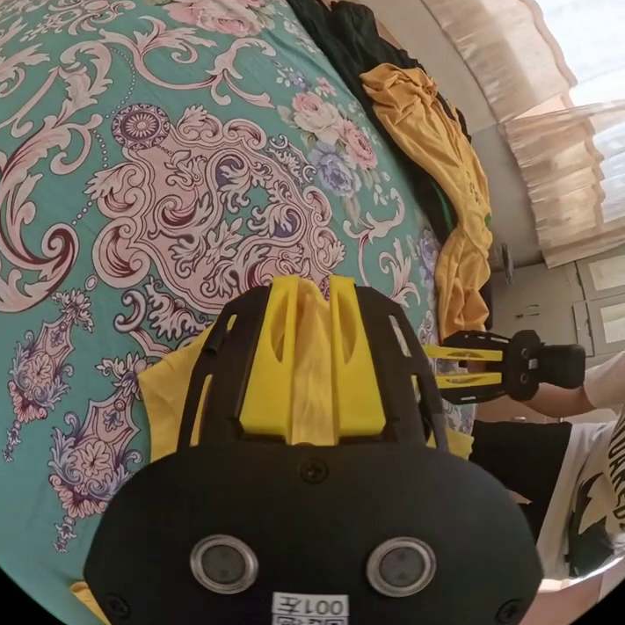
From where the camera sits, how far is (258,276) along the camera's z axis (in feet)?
0.68

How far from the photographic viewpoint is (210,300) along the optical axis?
0.594 ft

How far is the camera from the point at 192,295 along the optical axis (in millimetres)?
173

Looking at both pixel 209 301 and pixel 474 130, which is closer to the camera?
pixel 209 301

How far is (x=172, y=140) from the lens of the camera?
161 mm

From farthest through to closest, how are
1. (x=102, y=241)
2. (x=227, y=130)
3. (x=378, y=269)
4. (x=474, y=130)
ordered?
(x=474, y=130) > (x=378, y=269) > (x=227, y=130) > (x=102, y=241)

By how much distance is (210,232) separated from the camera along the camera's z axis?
0.18 m

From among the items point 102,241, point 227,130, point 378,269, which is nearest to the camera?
point 102,241

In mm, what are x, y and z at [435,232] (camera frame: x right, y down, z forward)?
(266, -168, 474)

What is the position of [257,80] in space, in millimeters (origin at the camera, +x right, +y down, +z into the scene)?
(-72, -285, 217)

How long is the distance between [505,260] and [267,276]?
254.1 cm

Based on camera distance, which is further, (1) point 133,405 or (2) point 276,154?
(2) point 276,154

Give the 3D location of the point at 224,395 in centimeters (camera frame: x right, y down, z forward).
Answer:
(-2.7, 2.6, 7.1)

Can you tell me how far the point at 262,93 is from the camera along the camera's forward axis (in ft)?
0.73

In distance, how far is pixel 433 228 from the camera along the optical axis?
0.47m

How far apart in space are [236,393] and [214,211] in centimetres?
16.8

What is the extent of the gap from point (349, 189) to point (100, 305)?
0.30 m

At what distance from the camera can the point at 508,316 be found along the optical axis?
2.00 m

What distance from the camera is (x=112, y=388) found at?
0.13 meters

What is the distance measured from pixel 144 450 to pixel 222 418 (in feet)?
0.45

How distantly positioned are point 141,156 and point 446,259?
50.4 centimetres

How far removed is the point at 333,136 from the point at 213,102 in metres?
0.18

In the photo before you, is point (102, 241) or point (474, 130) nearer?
point (102, 241)
